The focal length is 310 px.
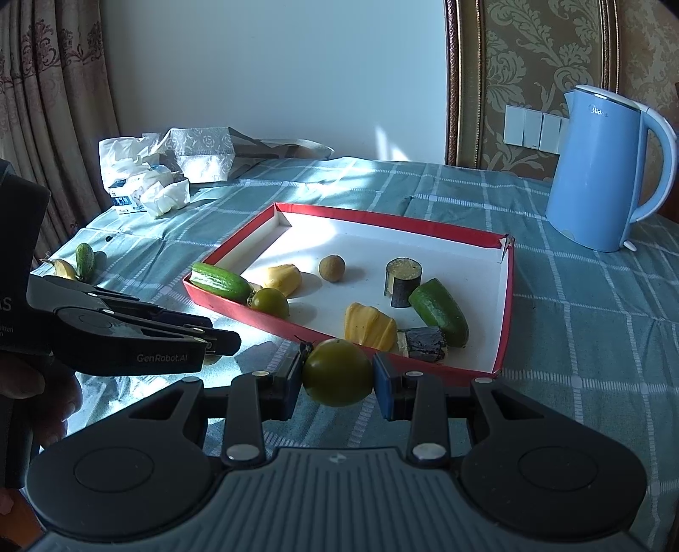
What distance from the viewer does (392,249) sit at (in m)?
0.373

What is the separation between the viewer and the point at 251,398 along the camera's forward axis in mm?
78

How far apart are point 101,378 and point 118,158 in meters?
0.544

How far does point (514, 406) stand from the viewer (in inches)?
2.79

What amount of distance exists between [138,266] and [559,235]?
633 mm

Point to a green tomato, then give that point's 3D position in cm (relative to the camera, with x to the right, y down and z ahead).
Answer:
(337, 373), at (0.1, 3.6, 12.4)

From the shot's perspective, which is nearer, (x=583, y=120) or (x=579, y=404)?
(x=579, y=404)

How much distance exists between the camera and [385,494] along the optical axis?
46 millimetres

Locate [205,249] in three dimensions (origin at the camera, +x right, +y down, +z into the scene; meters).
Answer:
(-0.184, -0.047, 0.419)

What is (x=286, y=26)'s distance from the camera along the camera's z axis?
0.632 m

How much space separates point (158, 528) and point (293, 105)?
3.015 feet

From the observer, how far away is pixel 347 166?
24.60 inches

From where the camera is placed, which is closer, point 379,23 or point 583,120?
point 583,120

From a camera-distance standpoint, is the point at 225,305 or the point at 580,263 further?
the point at 580,263

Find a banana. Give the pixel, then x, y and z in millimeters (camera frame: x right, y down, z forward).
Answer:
(63, 267), at (-444, -24, 375)

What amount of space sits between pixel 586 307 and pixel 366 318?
25.5cm

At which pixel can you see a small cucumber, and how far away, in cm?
(84, 257), 40.2 cm

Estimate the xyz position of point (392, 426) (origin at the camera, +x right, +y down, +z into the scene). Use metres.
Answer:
(0.041, 0.105, 0.212)

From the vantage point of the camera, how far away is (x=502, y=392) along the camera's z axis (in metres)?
0.076

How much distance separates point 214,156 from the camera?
0.603 m
